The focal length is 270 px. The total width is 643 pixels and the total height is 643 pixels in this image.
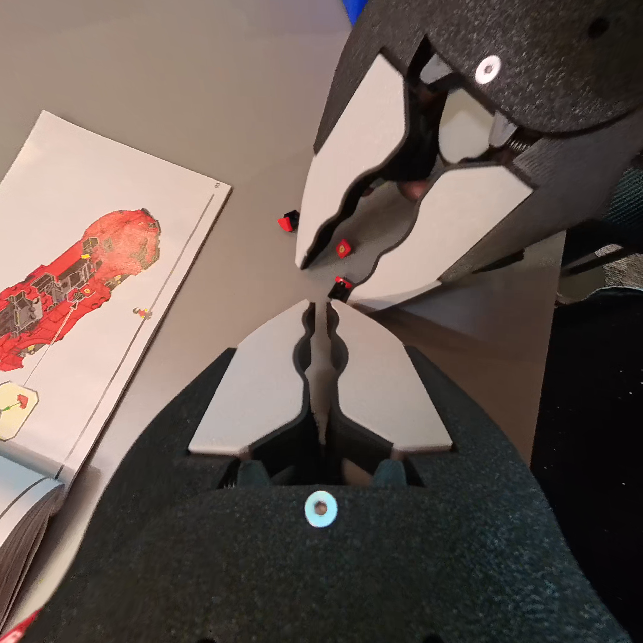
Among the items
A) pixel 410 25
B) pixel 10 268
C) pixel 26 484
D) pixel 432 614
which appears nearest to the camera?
pixel 432 614

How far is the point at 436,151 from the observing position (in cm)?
12.6

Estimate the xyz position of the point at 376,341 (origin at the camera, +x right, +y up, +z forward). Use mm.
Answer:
(20, -7, 98)

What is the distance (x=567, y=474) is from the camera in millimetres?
144

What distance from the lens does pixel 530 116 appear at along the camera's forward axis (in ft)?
0.25

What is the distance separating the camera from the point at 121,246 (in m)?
0.16

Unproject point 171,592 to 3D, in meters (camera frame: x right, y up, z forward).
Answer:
(-0.023, -0.041, 0.041)

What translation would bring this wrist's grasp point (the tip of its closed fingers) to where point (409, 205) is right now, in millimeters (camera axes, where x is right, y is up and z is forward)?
(56, 65, 29)

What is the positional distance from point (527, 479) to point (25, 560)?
20.5 centimetres

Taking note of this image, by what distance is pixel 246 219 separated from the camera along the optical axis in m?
0.17

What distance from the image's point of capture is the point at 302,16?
0.651 feet

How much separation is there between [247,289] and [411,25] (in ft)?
0.42

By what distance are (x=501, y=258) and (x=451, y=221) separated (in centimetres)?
2.4

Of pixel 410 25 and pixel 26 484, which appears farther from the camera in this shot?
pixel 26 484

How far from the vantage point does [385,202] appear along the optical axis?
173mm

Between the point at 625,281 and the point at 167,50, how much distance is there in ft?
4.64

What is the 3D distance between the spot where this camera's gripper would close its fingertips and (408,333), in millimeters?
55

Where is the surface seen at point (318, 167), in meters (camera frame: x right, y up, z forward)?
(-0.001, 0.069, 0.121)

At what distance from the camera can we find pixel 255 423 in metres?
0.07

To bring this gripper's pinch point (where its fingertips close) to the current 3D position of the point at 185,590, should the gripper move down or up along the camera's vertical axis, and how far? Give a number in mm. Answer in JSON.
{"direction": "down", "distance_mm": 49}

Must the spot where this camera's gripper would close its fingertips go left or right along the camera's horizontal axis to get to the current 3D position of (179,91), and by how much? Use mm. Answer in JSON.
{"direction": "left", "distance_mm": 95}

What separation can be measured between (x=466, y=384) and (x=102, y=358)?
20.2cm

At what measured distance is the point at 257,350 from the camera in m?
0.10

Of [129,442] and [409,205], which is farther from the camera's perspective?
[409,205]

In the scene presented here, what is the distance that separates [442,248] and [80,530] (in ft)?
0.69

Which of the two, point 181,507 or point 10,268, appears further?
point 10,268

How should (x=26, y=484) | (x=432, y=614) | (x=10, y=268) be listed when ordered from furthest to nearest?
(x=10, y=268), (x=26, y=484), (x=432, y=614)
